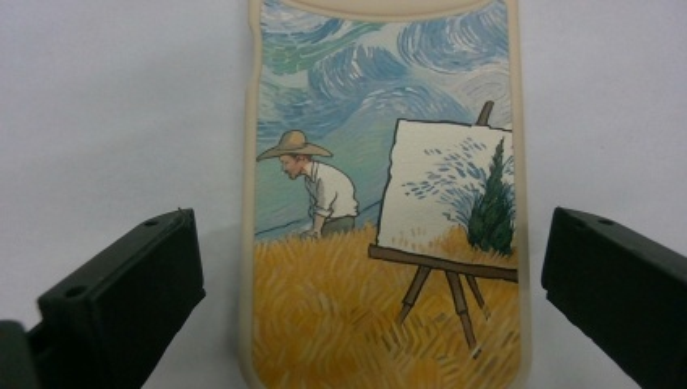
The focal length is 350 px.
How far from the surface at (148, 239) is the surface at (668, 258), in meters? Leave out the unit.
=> 0.096
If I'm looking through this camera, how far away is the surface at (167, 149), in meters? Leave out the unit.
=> 0.113
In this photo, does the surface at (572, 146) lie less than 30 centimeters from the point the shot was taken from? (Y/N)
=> Y.
